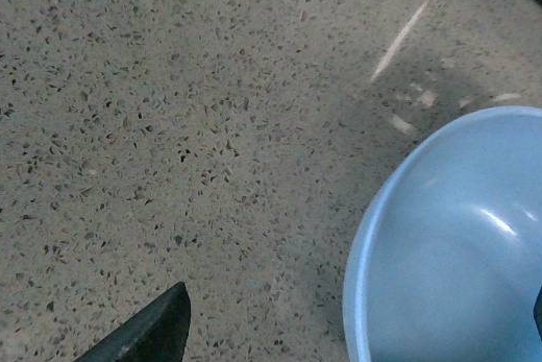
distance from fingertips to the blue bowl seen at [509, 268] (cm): 10.9
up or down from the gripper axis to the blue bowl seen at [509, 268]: down
